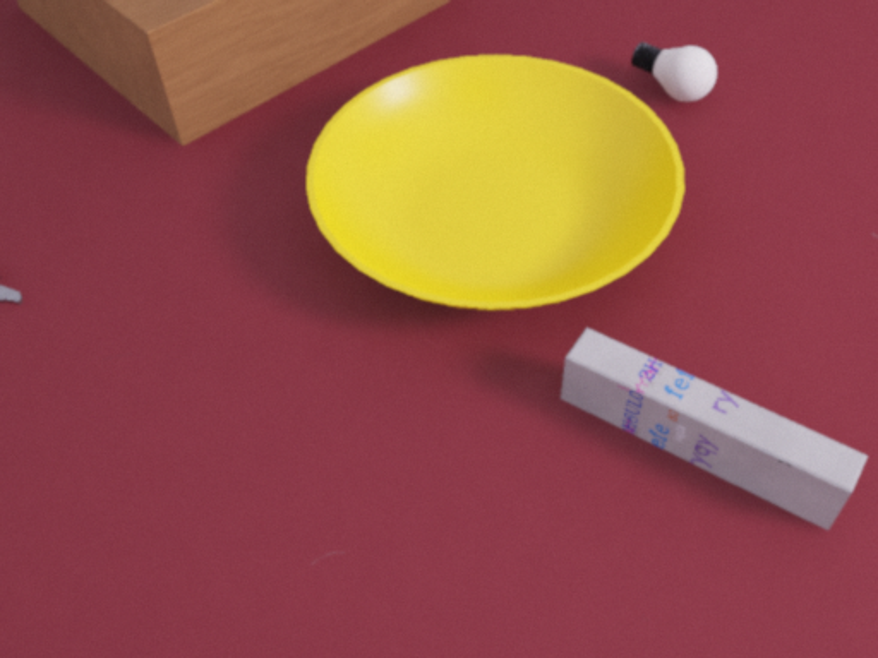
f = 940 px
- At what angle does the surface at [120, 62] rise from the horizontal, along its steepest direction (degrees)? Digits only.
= 90
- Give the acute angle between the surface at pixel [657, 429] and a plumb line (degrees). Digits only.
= 0
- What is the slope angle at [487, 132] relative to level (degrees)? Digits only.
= 24
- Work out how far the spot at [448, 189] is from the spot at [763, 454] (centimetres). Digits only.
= 20.0
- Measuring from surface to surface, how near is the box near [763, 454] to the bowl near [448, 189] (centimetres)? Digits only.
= 1.5
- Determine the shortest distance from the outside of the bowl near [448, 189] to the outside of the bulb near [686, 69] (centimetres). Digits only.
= 4.2
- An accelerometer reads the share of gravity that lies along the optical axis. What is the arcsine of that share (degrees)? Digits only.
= 51
